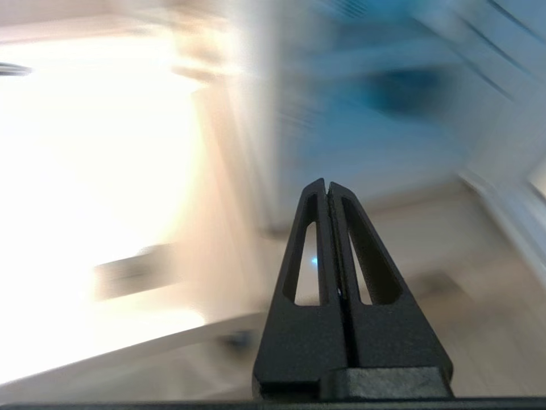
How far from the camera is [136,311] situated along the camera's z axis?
1.529 ft

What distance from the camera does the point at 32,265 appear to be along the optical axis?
50.2cm

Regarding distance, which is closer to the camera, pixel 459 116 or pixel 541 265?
pixel 541 265

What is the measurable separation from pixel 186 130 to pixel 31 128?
0.263 meters

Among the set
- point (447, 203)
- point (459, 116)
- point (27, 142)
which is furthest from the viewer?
point (27, 142)

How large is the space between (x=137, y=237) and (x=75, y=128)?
0.261m

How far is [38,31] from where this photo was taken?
0.773m

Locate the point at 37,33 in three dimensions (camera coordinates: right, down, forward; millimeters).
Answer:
(-474, -345, 774)

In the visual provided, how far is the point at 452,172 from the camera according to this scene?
534mm

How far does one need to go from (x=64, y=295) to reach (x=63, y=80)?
1.474 ft

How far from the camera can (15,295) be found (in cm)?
47.8

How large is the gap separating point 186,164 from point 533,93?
0.477m

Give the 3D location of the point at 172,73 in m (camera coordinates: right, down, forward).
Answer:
(-0.186, -0.245, 0.701)

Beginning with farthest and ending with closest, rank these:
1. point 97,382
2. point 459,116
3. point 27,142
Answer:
point 27,142 → point 459,116 → point 97,382

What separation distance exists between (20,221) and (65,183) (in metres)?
0.081

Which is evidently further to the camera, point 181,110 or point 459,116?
point 181,110

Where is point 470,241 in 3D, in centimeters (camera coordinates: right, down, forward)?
(29.1, 5.4, 52.8)

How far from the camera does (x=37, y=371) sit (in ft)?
1.402

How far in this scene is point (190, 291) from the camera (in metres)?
0.481

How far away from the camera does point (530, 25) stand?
0.367 metres

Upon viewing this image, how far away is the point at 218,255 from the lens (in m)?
0.508

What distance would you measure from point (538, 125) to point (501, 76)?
72 mm

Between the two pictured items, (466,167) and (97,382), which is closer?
(97,382)
